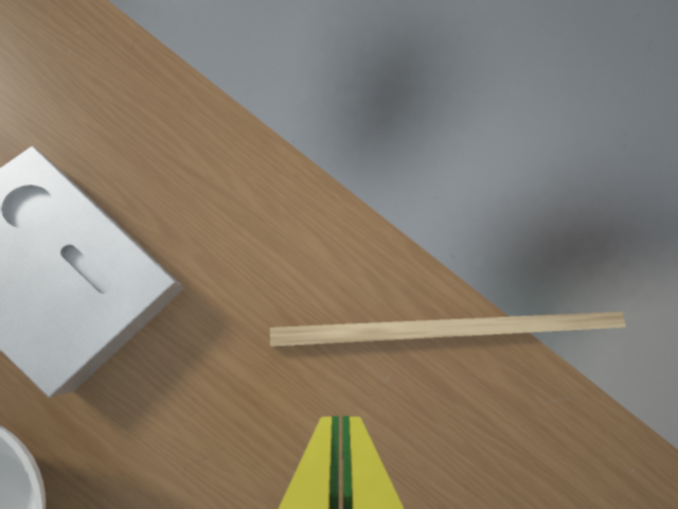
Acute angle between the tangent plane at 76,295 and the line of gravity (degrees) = 90
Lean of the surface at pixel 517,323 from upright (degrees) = 90
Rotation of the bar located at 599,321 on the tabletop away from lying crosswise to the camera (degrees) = 3
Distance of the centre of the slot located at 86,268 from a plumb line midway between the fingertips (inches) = 4.4
